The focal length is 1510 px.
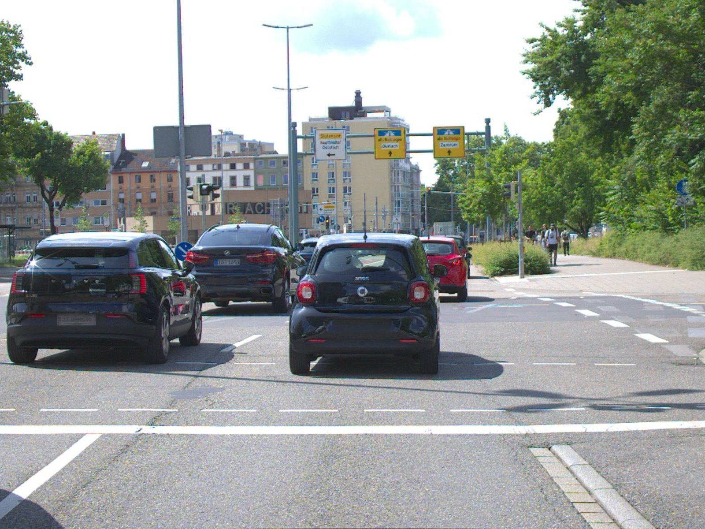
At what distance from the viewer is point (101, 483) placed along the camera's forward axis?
925cm

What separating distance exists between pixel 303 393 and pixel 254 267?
41.7 ft

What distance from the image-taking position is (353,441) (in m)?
11.2

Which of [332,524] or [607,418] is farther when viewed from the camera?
[607,418]

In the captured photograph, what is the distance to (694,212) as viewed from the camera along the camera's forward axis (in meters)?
57.7

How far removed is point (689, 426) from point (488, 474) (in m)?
2.73

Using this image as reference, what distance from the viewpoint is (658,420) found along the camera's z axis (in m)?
12.4

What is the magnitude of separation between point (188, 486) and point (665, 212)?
52720 millimetres

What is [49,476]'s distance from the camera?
31.4 feet

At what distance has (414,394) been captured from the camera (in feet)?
48.2

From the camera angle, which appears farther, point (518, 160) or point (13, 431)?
point (518, 160)

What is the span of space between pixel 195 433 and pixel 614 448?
319 cm

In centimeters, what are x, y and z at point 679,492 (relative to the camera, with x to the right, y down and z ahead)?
(190, 132, 879)

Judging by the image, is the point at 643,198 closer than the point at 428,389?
No

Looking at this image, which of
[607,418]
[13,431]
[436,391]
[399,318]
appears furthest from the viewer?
[399,318]

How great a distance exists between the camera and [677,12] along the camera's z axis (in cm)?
5175

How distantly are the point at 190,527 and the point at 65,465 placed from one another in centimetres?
219

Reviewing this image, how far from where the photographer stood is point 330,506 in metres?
8.54

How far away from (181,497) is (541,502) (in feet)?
7.00

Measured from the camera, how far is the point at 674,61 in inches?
2248

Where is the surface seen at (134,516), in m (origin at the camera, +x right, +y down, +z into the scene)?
(-1.19, 1.36, 8.22)

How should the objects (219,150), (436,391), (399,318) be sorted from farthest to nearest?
1. (219,150)
2. (399,318)
3. (436,391)

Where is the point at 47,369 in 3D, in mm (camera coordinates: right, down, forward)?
(-3413, 1169, 16932)
